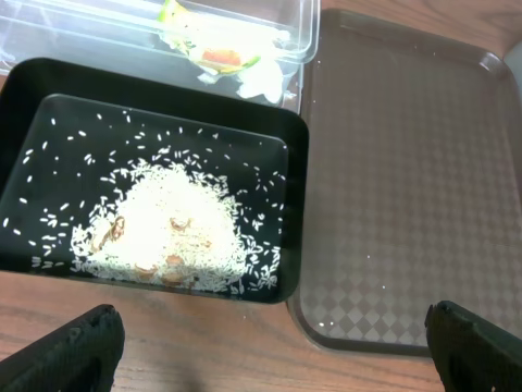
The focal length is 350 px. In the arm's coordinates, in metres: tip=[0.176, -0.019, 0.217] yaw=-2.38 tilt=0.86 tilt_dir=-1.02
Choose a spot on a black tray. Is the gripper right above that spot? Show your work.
Black tray: pixel (63, 98)
Where the gripper would land: (207, 330)
Offset right in the image ≈ -0.156 m
Offset up in the image ≈ 0.211 m
Image right, in the arm's axes = (cos(yaw), sin(yaw)) = (cos(-2.38), sin(-2.38)) = (-0.724, -0.690)
Image up, in the arm's axes = (-sin(yaw), cos(yaw)) = (0.690, -0.724)
Move = offset right * image right + offset up * image up = -0.156 * (-0.724, -0.690) + 0.211 * (0.690, -0.724) = (0.259, -0.045) m
Goal = tip + move = (0.176, -0.019) + (0.259, -0.045) = (0.435, -0.064) m
Length of the move = sqrt(0.259^2 + (-0.045)^2) = 0.263 m
Lined up (within 0.02 m)? 0.263 >= 0.02, so no
